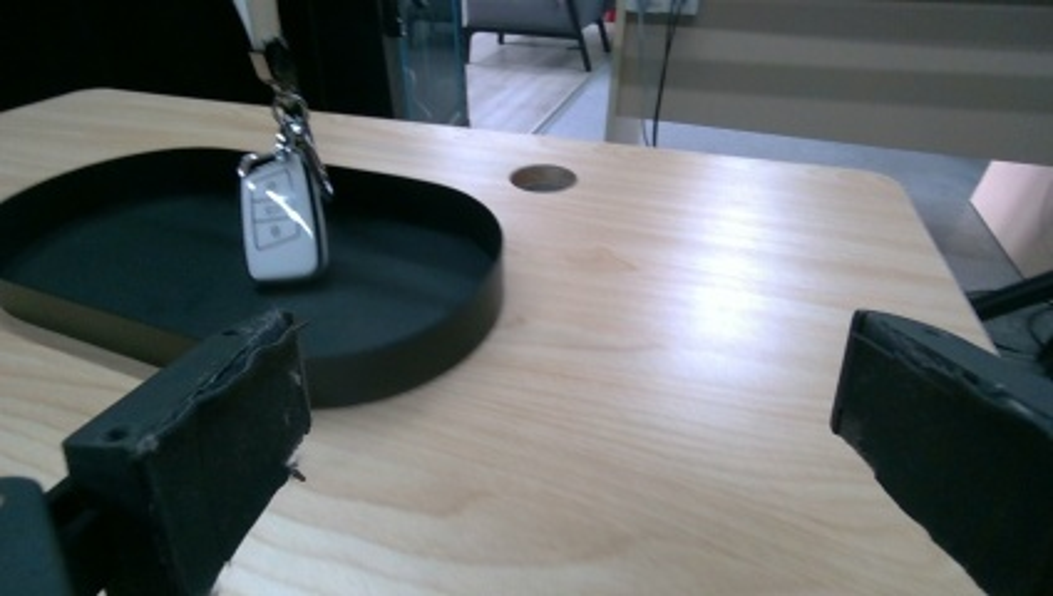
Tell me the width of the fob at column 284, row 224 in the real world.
4.0 centimeters
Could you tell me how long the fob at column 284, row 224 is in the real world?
6.6 centimeters
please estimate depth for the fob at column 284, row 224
27.6 centimeters
